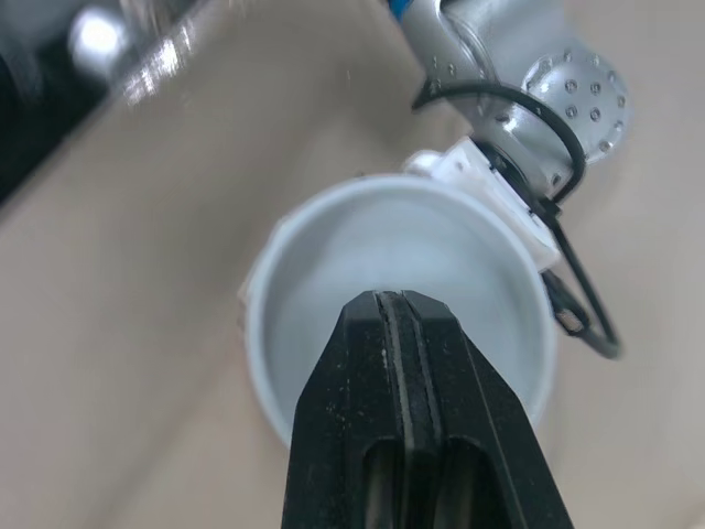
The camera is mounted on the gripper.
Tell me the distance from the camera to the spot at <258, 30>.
The estimated depth of the spot at <258, 30> from the camera is 0.237 m.
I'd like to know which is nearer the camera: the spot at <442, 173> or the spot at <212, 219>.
Between the spot at <212, 219> and the spot at <442, 173>, the nearer to the camera turns out to be the spot at <442, 173>.
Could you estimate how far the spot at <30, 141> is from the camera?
The range from the camera to the spot at <30, 141> is 0.191 m.
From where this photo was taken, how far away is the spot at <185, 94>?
The depth of the spot at <185, 94> is 0.218 m.
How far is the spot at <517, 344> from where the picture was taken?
The spot at <517, 344> is at a depth of 0.102 m.
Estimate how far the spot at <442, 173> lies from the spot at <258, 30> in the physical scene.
The Euclidean distance from the spot at <258, 30> to the spot at <442, 173> measures 0.166 m.
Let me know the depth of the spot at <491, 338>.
The estimated depth of the spot at <491, 338> from the camera is 0.104 m.
